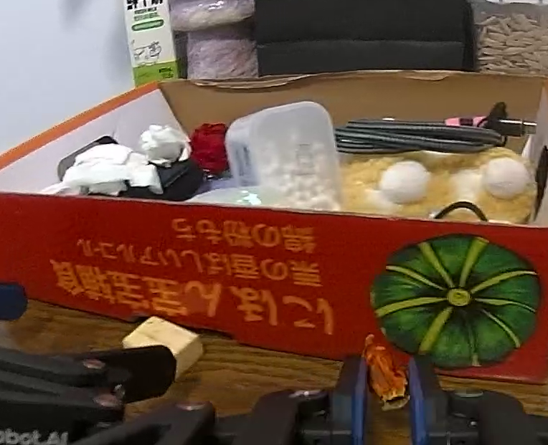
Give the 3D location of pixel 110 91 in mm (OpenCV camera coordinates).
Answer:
(-314, -243, 953)

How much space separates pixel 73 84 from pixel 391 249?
0.966 meters

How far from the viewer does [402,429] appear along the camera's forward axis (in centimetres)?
17.0

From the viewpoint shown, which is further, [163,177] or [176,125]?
[176,125]

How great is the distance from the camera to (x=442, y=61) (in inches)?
22.07

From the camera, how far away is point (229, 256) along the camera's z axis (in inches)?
8.18

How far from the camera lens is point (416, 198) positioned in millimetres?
244

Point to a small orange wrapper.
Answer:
(386, 372)

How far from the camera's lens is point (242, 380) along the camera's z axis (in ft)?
0.709

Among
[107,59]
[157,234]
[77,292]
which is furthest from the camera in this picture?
[107,59]

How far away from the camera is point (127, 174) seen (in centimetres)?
32.0

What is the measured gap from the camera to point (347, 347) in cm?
20.8

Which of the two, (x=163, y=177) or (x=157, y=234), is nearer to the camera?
(x=157, y=234)

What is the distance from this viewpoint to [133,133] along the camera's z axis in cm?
42.9

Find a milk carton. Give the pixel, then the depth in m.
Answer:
(148, 18), 0.727 m

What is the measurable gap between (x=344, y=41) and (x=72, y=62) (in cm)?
61.1

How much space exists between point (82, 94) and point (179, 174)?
751 millimetres

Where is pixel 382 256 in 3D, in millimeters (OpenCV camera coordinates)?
(37, 11, 178)

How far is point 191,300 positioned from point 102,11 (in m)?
0.822
